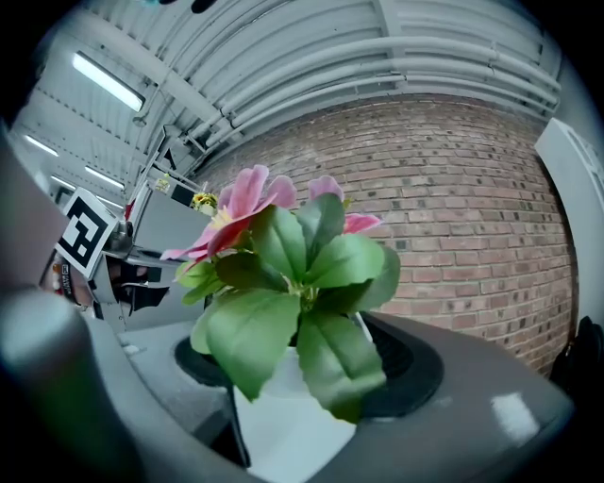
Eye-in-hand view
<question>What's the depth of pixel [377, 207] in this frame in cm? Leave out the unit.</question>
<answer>58.2</answer>
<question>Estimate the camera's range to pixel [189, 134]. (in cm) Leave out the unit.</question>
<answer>122.0</answer>
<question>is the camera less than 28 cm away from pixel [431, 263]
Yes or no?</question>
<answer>no</answer>
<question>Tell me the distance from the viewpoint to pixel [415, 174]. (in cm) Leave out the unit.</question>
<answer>53.8</answer>
